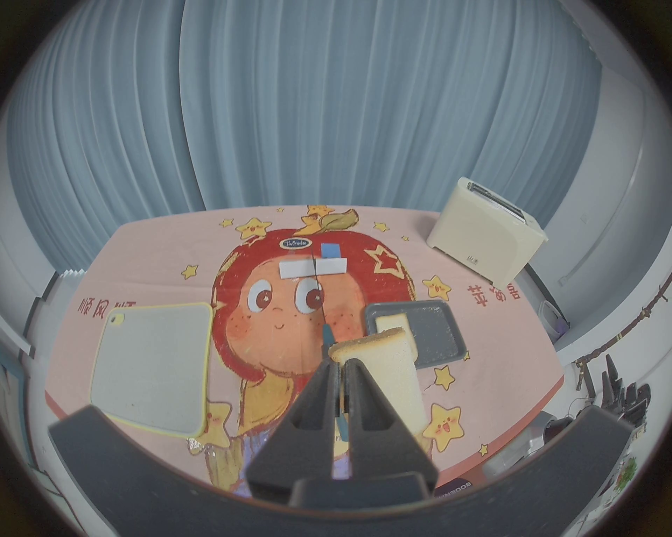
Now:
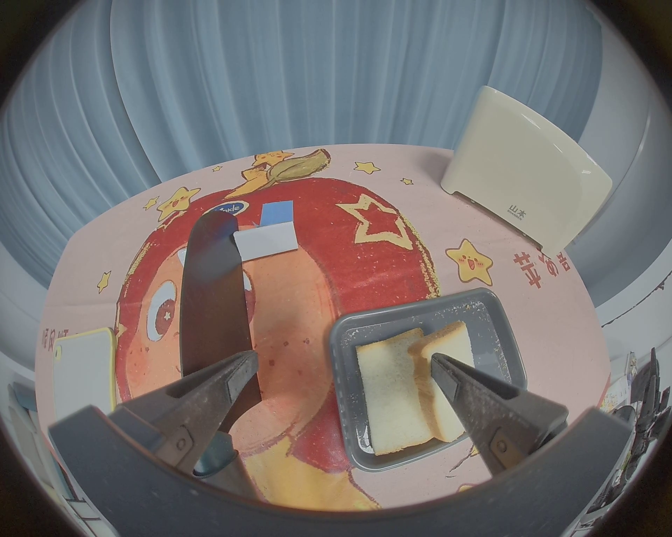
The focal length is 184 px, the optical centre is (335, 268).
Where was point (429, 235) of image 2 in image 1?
[414, 272]
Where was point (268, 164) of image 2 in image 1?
[318, 215]
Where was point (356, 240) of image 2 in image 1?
[375, 271]
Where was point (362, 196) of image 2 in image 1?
[378, 246]
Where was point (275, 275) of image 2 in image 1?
[334, 284]
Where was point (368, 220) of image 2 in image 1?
[381, 261]
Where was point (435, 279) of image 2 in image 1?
[415, 294]
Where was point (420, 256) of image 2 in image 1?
[407, 282]
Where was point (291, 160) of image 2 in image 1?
[333, 215]
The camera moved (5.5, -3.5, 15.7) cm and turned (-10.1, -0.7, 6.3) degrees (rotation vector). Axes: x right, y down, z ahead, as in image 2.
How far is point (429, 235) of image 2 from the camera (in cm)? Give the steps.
Match in image 1: (414, 272)
Lens distortion: too large to triangulate
Estimated depth ~ 19.0 cm
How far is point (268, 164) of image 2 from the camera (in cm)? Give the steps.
Match in image 1: (318, 215)
Lens distortion: too large to triangulate
Estimated depth ~ 27.2 cm
